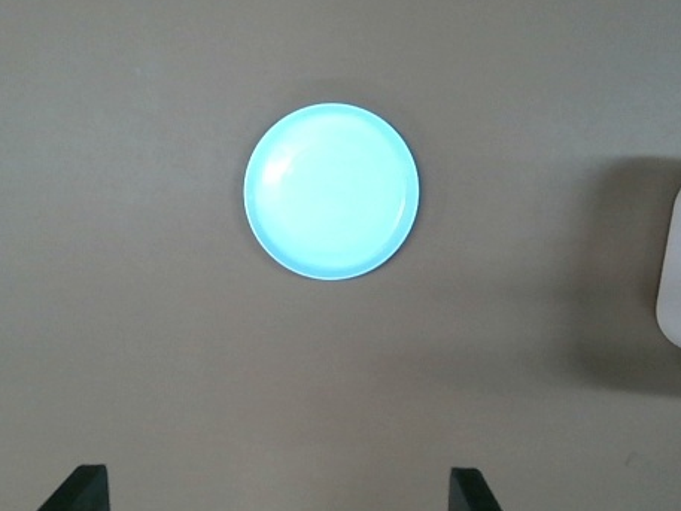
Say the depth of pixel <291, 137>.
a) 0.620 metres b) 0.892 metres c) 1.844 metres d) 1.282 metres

a

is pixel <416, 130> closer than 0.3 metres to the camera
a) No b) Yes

a

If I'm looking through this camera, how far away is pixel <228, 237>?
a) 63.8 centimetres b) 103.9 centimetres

a

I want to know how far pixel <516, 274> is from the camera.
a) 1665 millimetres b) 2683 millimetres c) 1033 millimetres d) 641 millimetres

d

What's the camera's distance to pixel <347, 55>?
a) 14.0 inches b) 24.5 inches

b

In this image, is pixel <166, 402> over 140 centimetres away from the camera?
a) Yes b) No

b

